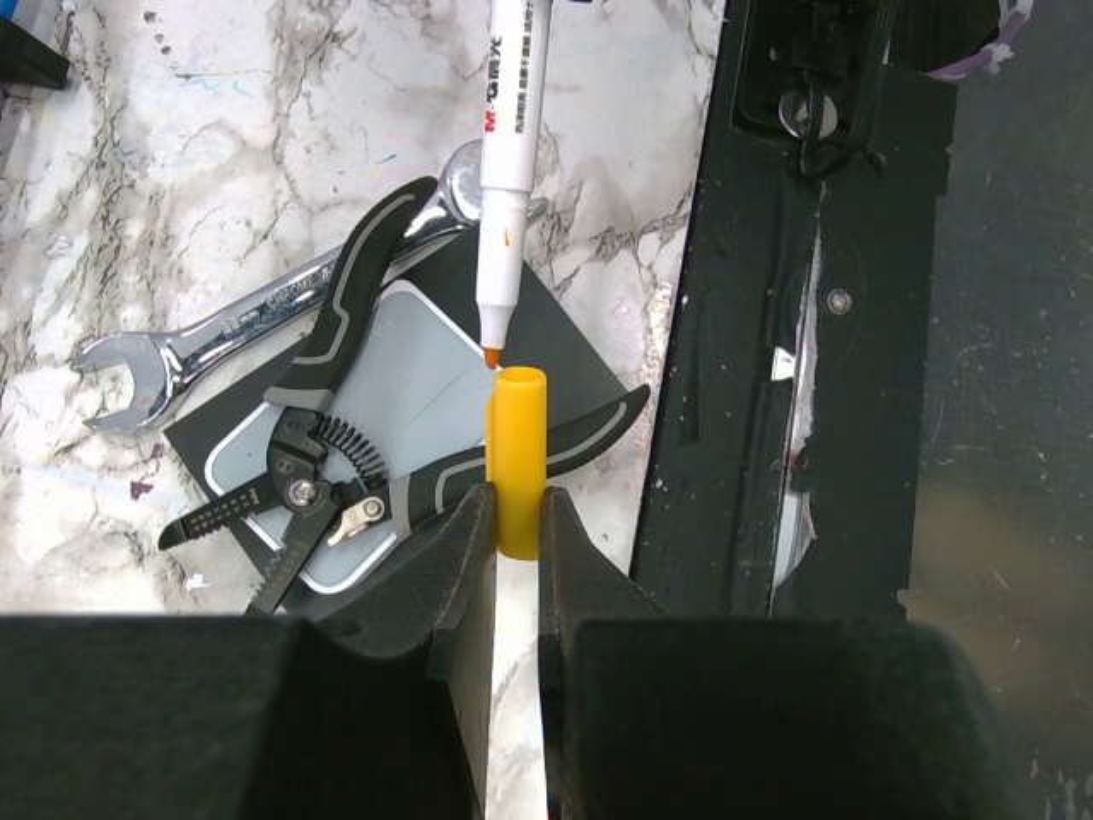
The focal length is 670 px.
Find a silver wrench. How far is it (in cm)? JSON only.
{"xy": [164, 363], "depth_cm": 27.8}
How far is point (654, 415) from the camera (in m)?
0.30
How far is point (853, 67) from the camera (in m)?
0.34
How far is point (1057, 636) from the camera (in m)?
0.30
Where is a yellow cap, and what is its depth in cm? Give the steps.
Pixel: (518, 405)
Edges: (515, 368), (515, 557)
Apparent span = 557 - 368 = 189 px
Physical span ≈ 4.1 cm
Distance = focal length * physical span / apparent span = 670 * 4.1 / 189 = 14.5 cm
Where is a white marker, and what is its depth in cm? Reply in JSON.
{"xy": [518, 67], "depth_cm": 11.1}
